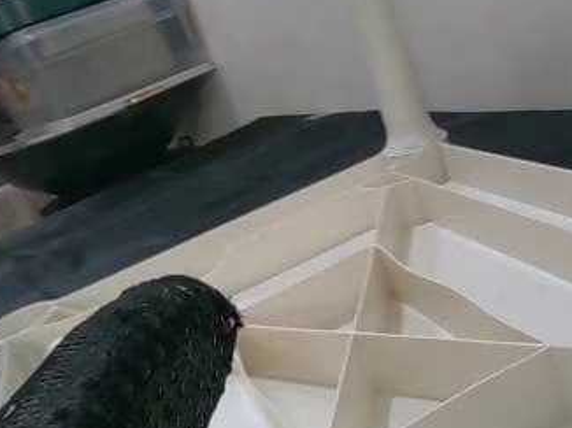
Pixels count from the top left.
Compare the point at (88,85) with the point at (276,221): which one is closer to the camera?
the point at (276,221)

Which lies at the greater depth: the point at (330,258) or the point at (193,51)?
the point at (193,51)

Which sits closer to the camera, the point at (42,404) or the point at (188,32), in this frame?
the point at (42,404)

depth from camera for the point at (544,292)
approx. 34.3 cm

